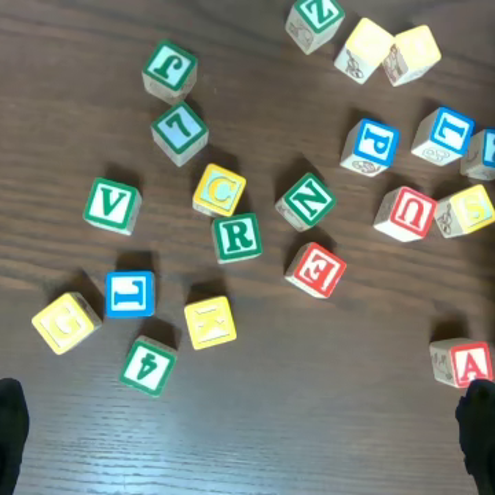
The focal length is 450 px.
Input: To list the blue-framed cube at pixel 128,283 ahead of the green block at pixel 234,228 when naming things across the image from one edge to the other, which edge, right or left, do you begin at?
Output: left
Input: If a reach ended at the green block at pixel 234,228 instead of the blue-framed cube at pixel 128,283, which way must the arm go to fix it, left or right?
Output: left
